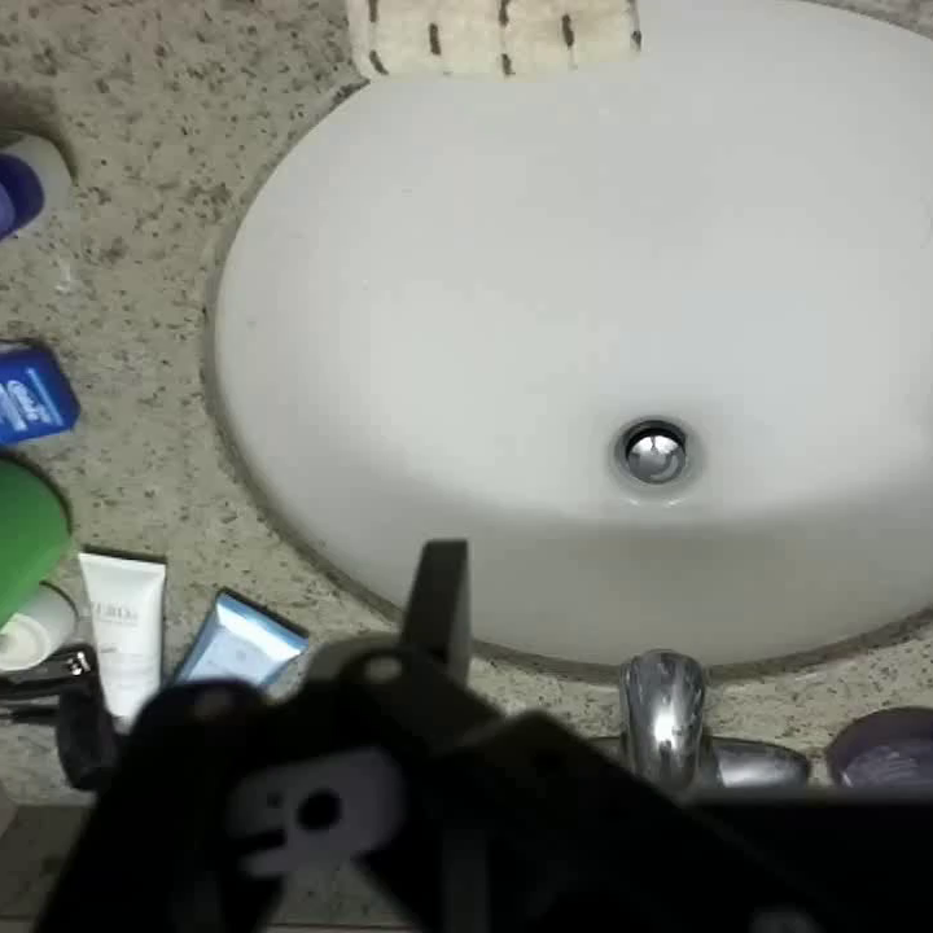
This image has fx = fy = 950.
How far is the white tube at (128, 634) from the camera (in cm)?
53.9
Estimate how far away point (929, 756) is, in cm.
52.4
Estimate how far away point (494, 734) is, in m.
0.096
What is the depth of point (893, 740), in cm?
53.4
